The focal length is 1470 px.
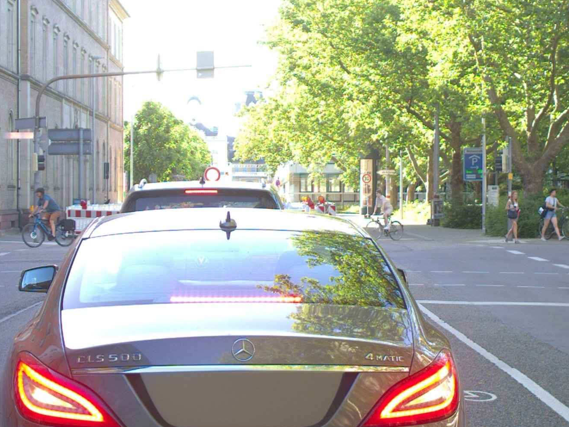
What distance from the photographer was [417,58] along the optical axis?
65.0 m

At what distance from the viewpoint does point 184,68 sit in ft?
157

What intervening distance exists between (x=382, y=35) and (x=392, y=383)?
61.4 m

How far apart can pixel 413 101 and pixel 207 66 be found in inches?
1158

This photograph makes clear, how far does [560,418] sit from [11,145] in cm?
4439

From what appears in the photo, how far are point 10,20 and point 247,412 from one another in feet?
161

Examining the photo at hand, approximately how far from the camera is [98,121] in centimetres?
7561

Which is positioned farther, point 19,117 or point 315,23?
point 315,23

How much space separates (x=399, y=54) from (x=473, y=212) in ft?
26.5

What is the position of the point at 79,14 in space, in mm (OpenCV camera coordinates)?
(-9525, -9206, 68479)

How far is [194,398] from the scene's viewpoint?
5.09 meters

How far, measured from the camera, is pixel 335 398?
202 inches

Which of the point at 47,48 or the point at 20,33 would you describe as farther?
the point at 47,48

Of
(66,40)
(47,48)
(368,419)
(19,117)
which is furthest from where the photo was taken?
(66,40)

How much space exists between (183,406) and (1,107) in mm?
46167

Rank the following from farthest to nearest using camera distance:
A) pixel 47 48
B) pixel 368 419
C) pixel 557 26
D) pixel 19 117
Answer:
pixel 47 48 → pixel 19 117 → pixel 557 26 → pixel 368 419

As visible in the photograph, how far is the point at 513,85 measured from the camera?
5501cm

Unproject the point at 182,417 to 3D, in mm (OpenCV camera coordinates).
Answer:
(-357, 704, 5134)

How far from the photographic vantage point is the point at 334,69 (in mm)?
72627

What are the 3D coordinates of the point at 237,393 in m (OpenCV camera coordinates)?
(-0.16, 0.62, 5.10)

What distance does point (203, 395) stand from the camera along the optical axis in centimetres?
513

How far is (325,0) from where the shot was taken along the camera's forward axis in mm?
70075

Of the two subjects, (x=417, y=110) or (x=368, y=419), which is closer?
(x=368, y=419)
